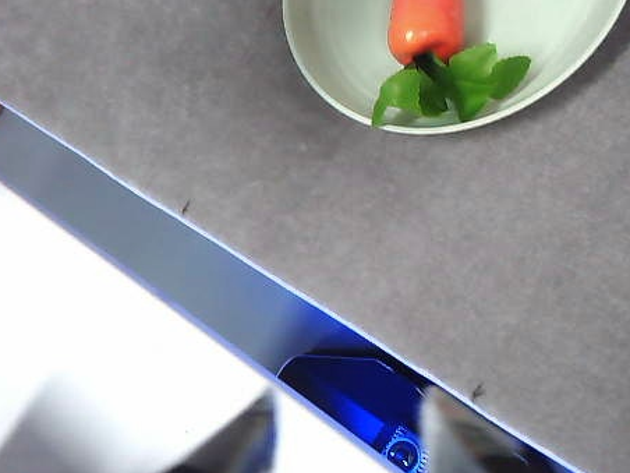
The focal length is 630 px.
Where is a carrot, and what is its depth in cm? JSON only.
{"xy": [427, 9], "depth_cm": 33.2}
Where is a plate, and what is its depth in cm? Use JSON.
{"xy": [547, 7], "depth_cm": 34.8}
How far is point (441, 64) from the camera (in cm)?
33.1
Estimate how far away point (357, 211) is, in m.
0.368
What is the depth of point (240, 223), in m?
0.392
